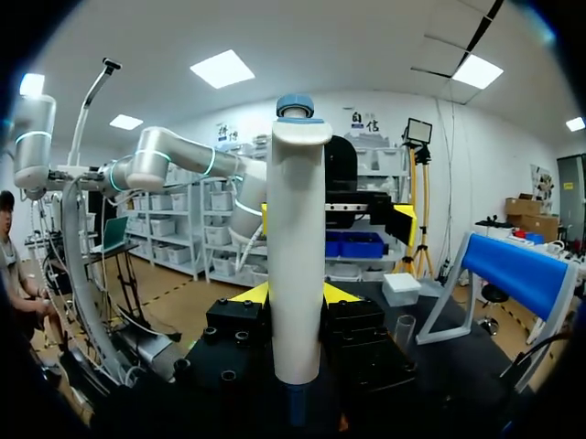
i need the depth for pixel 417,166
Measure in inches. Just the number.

80

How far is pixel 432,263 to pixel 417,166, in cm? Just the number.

130

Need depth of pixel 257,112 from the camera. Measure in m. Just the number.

2.54

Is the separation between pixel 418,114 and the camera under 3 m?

Yes

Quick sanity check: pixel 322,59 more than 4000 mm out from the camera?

No

